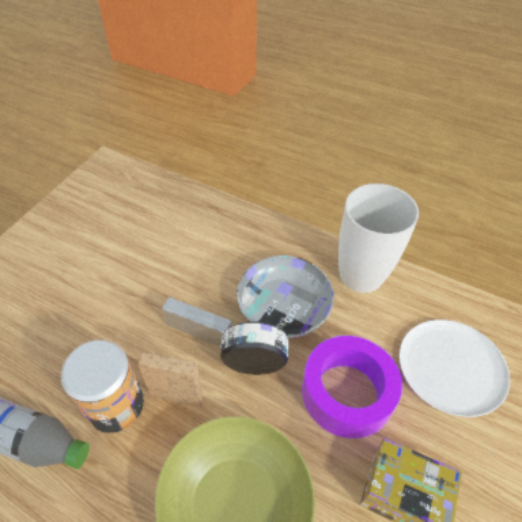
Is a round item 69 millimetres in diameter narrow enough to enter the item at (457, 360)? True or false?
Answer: true
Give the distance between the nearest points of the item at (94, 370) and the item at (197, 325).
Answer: 92 millimetres
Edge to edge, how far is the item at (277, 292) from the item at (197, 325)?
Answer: 23 millimetres
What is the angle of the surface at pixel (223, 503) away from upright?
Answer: 90 degrees
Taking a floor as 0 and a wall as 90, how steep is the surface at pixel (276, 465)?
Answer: 43 degrees
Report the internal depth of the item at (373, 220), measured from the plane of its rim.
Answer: 142 millimetres
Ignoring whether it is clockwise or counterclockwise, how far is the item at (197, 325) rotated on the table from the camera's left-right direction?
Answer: 23 degrees
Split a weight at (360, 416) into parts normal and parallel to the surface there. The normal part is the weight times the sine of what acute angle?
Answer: 89 degrees
